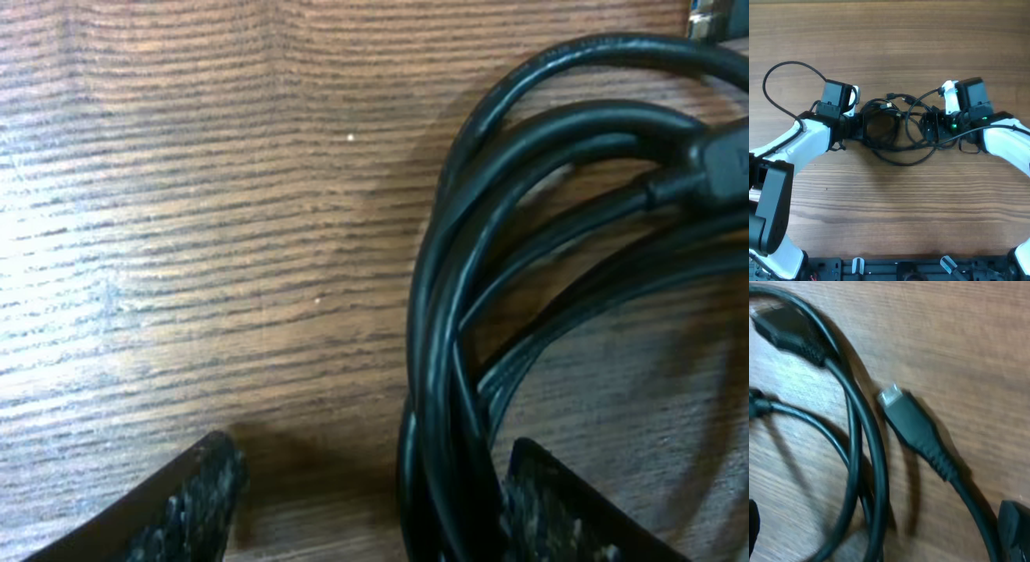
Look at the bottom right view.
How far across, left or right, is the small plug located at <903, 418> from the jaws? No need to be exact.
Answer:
Right 1 cm
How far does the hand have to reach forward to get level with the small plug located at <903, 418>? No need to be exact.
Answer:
2 cm
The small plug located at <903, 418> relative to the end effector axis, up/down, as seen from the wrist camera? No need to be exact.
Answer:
Up 3 cm
